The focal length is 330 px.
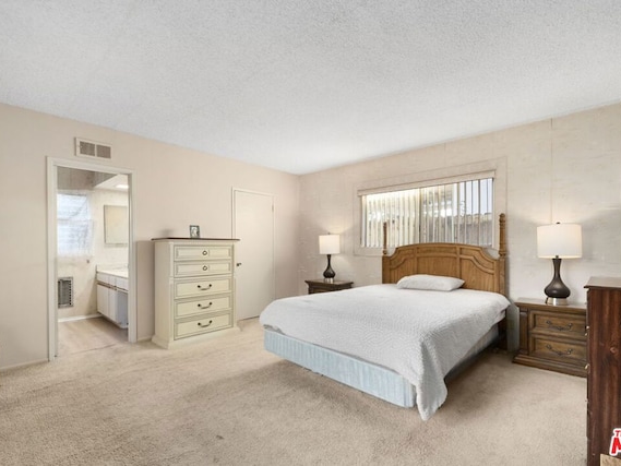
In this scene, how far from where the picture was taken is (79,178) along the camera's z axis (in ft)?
17.5

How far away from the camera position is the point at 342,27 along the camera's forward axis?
6.42 feet

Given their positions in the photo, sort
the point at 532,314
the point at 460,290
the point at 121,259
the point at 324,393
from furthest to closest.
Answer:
the point at 121,259 > the point at 460,290 > the point at 532,314 > the point at 324,393

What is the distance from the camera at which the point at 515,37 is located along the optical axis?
2028mm

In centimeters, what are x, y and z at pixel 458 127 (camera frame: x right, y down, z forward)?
(165, -117, 361)

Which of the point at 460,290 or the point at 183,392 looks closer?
the point at 183,392

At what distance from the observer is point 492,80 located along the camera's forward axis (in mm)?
2577

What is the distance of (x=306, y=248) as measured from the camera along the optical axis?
5.84m

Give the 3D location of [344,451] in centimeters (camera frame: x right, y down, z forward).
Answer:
(19, 123, 184)

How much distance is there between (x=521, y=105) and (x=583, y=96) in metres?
0.47

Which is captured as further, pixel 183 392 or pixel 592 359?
pixel 183 392

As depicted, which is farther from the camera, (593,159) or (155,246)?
(155,246)

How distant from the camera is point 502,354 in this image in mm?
3434

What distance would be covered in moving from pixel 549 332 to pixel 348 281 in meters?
2.69

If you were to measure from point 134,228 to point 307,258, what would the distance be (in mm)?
2831

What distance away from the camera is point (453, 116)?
3298 mm

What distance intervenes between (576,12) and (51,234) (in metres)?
4.55

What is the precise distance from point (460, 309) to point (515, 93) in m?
1.91

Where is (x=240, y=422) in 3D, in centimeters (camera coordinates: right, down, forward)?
(-46, 124, 214)

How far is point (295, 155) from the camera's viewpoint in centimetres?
474

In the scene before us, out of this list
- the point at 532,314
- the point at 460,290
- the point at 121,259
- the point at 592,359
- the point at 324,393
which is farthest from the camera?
the point at 121,259

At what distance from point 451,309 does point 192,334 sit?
290 cm

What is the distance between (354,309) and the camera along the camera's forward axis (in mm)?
2638
